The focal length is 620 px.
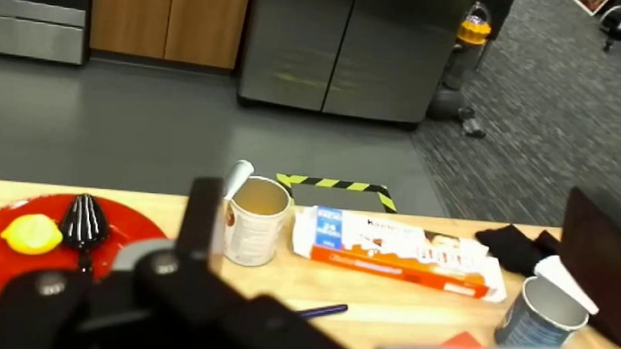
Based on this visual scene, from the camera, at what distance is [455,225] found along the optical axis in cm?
98.1

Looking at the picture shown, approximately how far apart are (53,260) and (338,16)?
2.27m

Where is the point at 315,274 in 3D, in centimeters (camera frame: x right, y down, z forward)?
(0.5, 13.3, 83.6)

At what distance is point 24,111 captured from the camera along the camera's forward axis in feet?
8.84

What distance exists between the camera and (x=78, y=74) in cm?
304.3

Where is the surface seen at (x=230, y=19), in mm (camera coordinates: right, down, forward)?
(-388, -753, 2951)

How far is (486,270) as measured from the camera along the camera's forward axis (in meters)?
0.87

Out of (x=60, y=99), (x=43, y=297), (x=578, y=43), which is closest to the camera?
(x=43, y=297)

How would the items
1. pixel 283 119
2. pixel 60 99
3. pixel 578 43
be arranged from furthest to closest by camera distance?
pixel 578 43
pixel 283 119
pixel 60 99

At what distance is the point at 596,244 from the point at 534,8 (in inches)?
227.98

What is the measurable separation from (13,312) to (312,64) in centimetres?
292.0

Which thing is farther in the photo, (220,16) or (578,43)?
(578,43)

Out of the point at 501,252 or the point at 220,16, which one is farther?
the point at 220,16

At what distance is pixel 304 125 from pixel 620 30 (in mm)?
3304

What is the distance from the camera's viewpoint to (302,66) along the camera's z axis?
9.738ft

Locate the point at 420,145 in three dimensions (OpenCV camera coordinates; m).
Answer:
(0.554, -0.151, 3.180)

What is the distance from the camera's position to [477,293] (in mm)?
853

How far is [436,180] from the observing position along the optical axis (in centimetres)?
293.4

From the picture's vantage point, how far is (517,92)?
12.926 ft

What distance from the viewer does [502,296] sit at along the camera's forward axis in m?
0.86

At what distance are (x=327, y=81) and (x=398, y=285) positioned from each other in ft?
7.40

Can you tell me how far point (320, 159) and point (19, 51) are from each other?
1.53m

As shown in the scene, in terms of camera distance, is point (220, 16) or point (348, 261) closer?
point (348, 261)
